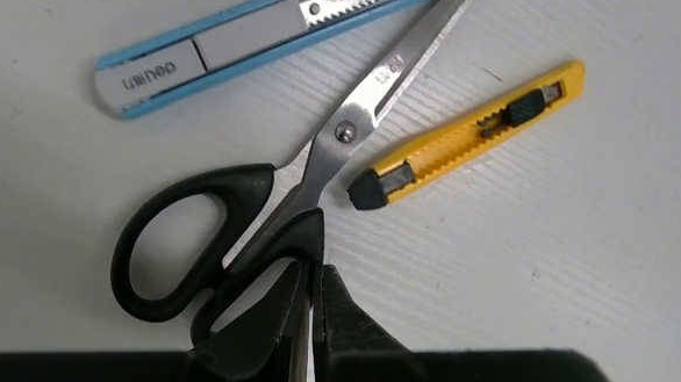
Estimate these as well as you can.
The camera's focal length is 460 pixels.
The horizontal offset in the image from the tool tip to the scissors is 0.013 meters to the left.
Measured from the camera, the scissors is 0.147 meters away.
